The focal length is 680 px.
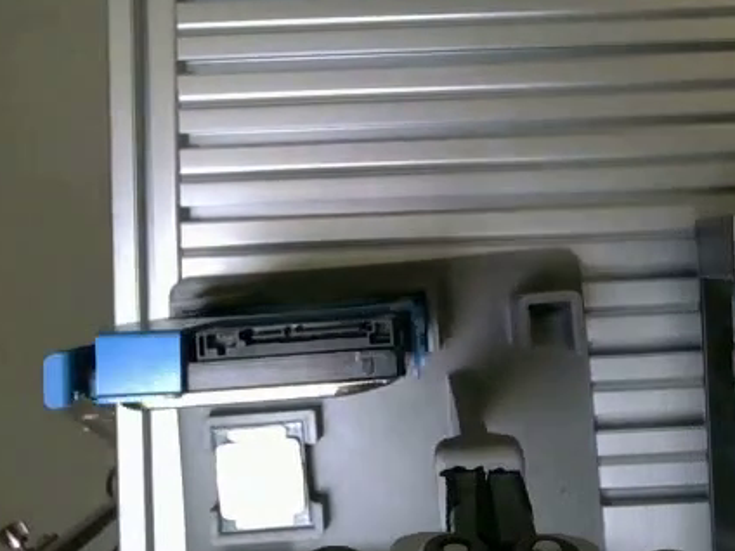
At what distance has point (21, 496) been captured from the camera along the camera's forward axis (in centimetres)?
130.7

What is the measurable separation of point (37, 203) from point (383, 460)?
1.134 metres

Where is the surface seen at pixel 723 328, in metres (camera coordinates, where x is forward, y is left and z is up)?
(0.334, -0.182, -0.027)

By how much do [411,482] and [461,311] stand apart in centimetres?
9.3

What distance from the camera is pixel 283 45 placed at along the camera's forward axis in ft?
1.211

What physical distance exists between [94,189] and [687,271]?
1.148 m

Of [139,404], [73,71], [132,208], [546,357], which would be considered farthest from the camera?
[73,71]

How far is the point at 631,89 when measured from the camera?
1.157 feet

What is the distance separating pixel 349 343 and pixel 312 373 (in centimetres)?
1.4

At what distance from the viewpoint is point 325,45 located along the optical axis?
0.367 m

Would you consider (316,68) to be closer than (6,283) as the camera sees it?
Yes

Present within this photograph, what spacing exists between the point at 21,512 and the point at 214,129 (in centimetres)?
118.9

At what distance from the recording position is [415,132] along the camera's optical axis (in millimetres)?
365

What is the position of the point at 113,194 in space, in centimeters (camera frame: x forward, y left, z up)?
(37.9, 13.6, 4.4)

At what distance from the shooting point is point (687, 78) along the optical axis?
1.148 feet

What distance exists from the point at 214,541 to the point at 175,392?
7.07 inches

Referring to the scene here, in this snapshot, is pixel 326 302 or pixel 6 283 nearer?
pixel 326 302

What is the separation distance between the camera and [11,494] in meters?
1.309

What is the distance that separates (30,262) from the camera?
1294mm

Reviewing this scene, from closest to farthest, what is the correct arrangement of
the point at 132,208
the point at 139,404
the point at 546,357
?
the point at 139,404, the point at 546,357, the point at 132,208

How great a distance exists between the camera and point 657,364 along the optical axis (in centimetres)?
35.4

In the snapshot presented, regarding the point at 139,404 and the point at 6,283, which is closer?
the point at 139,404

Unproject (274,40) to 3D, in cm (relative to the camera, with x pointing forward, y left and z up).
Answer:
(36.9, 5.0, 12.8)
